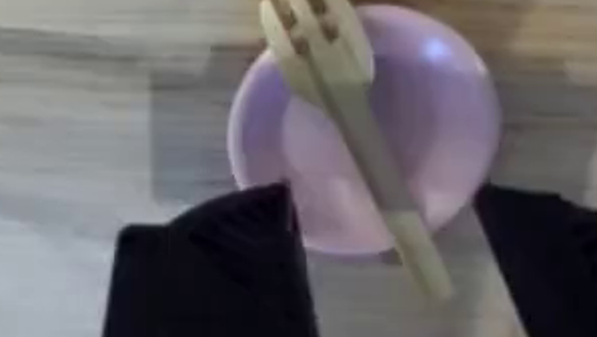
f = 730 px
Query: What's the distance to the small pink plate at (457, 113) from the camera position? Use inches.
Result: 8.6in
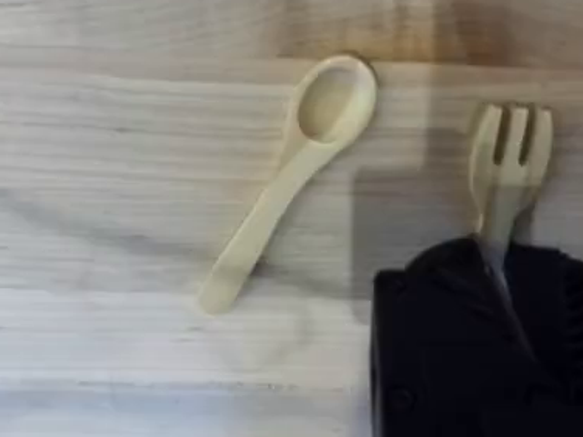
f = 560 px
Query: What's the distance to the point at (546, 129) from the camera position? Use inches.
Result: 7.1in
